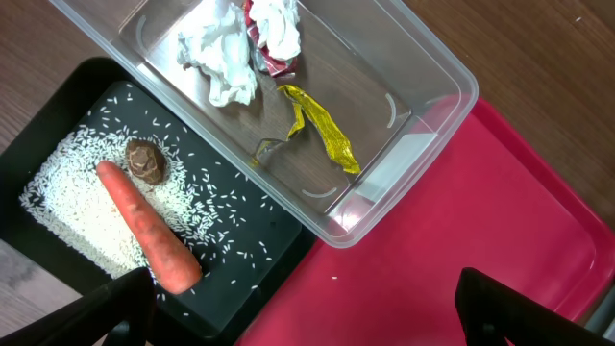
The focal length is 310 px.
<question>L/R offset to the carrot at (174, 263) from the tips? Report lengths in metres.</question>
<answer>0.125 m left</answer>
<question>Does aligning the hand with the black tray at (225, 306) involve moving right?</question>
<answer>No</answer>
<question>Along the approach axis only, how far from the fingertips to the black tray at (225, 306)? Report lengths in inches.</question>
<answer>6.5 in</answer>
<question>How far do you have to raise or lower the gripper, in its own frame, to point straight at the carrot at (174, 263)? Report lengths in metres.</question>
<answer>0.132 m down</answer>
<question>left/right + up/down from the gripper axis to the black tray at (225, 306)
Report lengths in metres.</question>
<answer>0.088 m left, then 0.203 m down</answer>
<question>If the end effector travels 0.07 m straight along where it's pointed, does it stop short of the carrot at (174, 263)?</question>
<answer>Yes</answer>
